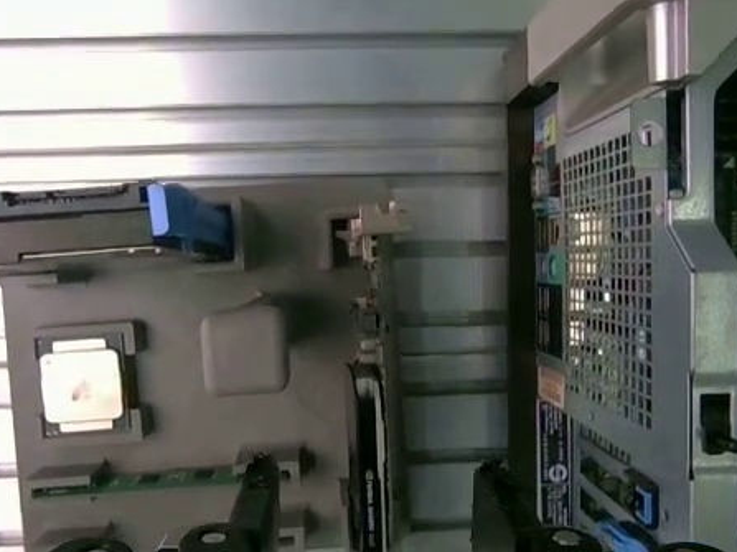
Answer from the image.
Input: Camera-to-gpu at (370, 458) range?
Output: 292 mm
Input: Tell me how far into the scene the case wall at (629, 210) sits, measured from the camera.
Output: 251 mm
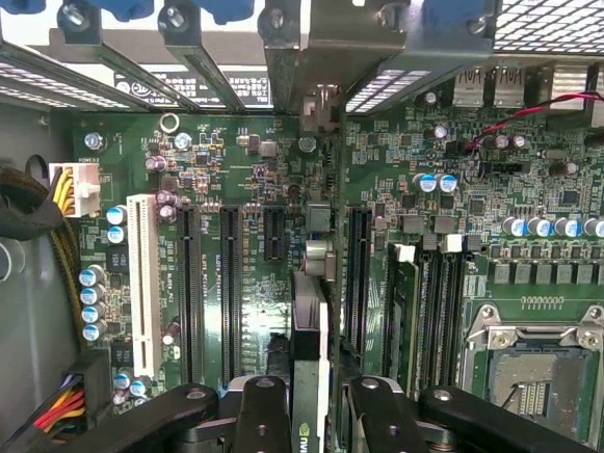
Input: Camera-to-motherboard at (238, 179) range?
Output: 194 mm
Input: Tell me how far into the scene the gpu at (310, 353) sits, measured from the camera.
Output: 124 mm
